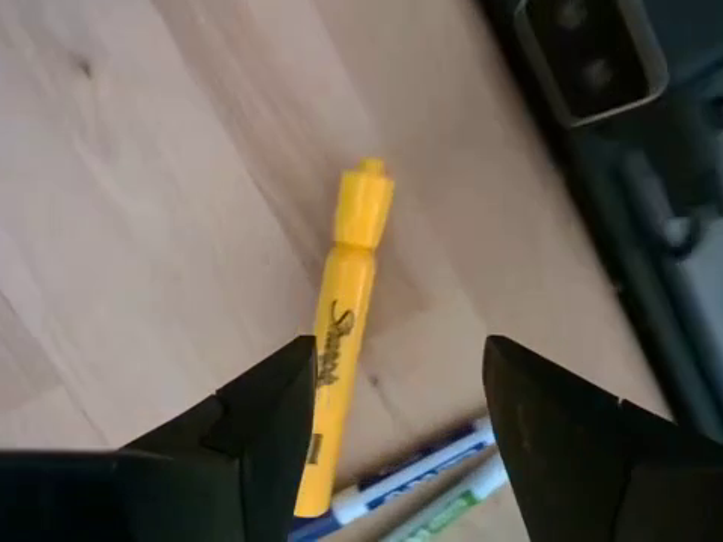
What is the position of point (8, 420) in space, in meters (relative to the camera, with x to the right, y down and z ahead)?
(-0.127, 0.054, 0.172)

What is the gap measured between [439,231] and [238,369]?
8.9cm

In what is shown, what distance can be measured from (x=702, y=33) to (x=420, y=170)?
0.284 feet

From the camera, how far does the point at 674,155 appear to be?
5.68 inches

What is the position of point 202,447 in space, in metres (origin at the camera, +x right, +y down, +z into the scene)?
(-0.019, 0.022, 0.059)

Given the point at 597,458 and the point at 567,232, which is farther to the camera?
the point at 567,232

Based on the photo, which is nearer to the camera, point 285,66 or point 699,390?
point 285,66

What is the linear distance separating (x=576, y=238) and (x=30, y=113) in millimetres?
197

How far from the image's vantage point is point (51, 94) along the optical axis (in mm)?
162

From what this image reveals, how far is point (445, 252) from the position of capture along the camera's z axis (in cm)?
17.9

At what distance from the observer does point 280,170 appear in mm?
171

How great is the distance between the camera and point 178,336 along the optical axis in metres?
0.174

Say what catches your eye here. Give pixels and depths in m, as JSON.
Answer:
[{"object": "black frame rail", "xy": [642, 268], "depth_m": 0.184}, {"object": "yellow marker", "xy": [342, 322], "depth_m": 0.163}, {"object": "white-and-blue marker", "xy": [413, 470], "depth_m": 0.177}]

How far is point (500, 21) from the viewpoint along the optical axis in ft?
0.551

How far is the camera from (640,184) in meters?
0.169

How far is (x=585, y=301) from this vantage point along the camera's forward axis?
0.186 metres

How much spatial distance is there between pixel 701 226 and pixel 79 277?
0.695ft

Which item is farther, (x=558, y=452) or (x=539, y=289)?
(x=539, y=289)
